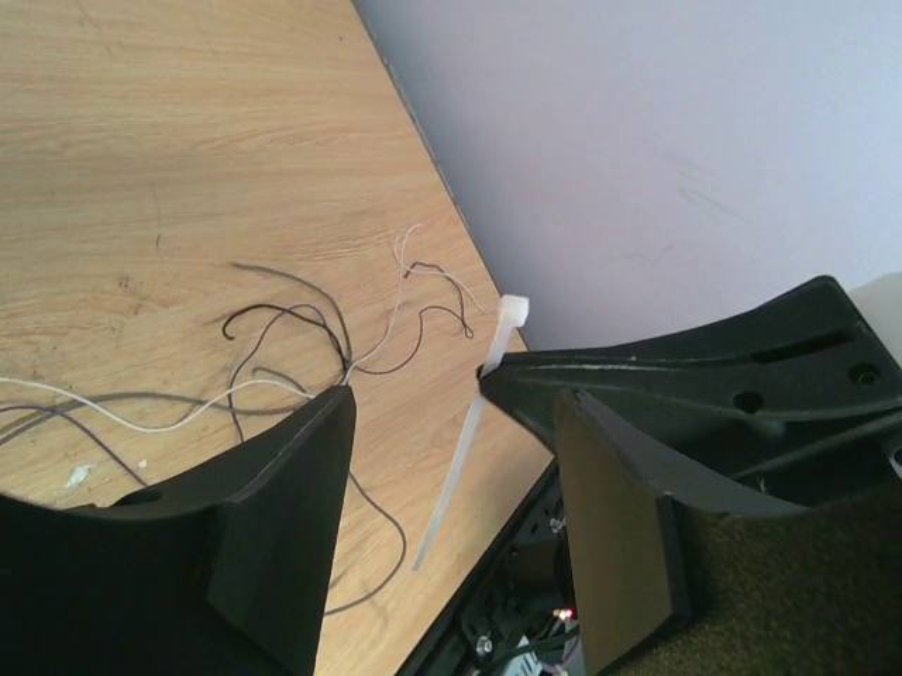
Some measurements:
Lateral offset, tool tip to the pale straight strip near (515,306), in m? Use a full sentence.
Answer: I need to move sideways to line up with the pale straight strip near (515,306), and the move is 0.024 m right.
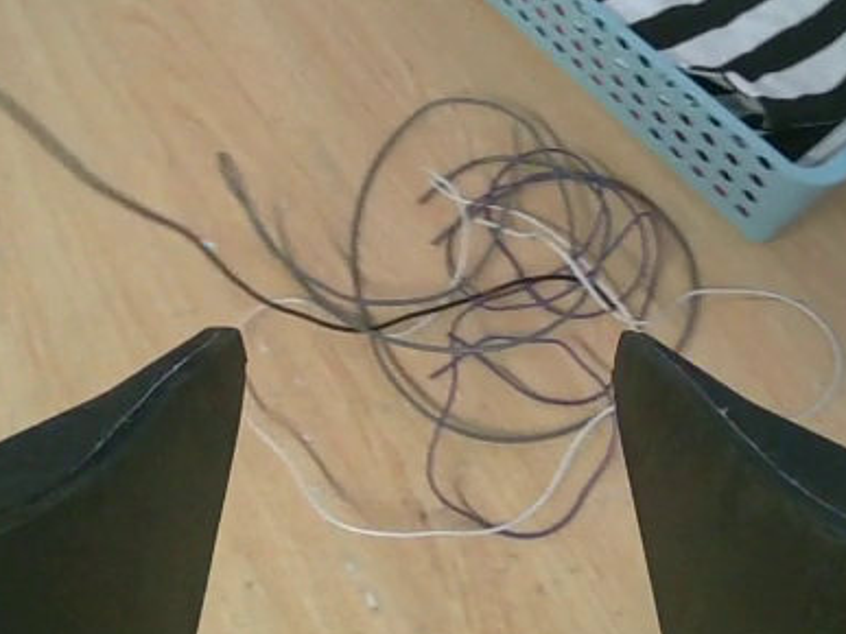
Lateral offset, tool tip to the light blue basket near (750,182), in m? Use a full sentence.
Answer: I need to move sideways to line up with the light blue basket near (750,182), and the move is 0.142 m right.
